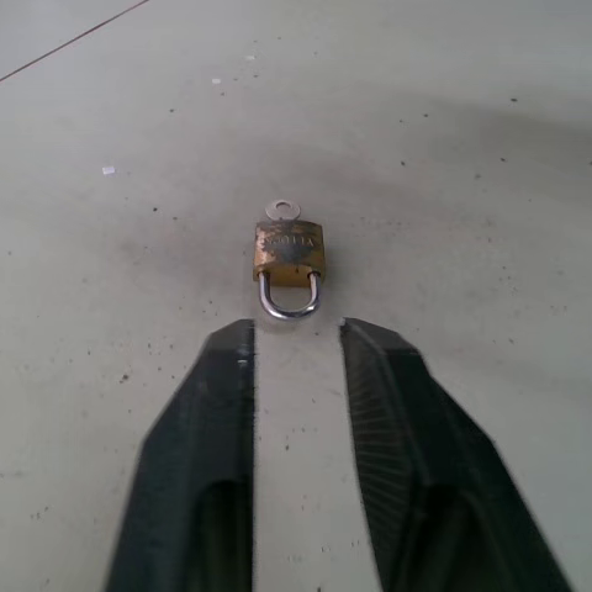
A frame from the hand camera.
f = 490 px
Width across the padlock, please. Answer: 23 mm.
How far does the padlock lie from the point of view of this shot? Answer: 162 mm.
